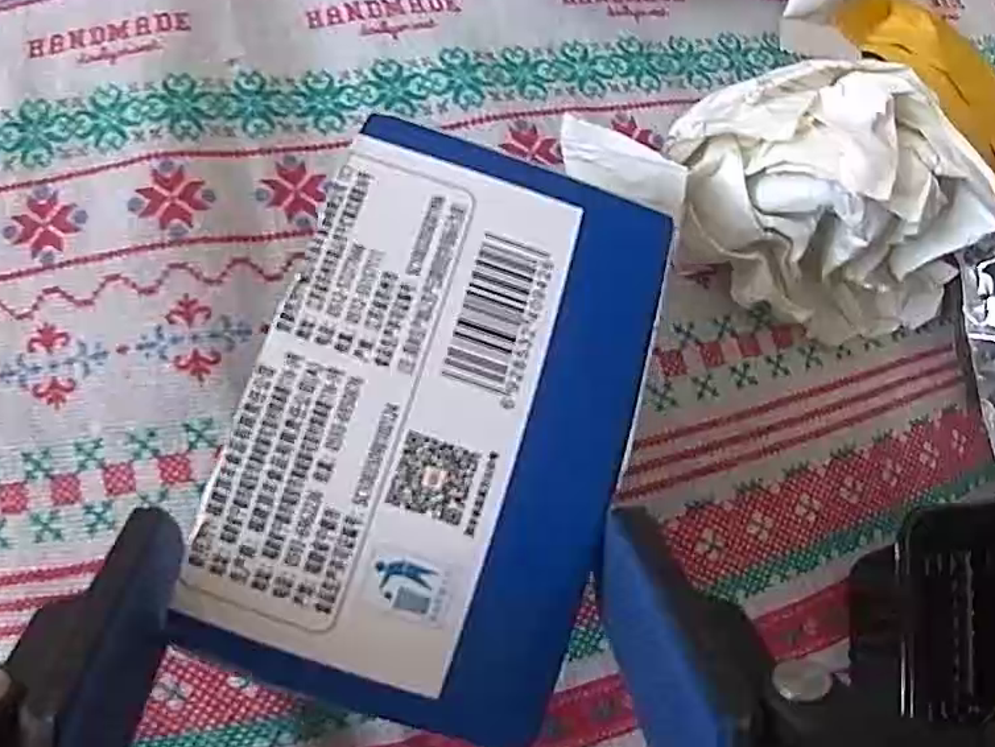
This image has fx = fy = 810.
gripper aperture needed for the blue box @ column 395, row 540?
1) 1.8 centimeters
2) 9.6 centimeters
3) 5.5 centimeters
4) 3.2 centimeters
3
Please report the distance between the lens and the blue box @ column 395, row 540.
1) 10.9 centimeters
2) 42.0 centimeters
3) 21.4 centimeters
1
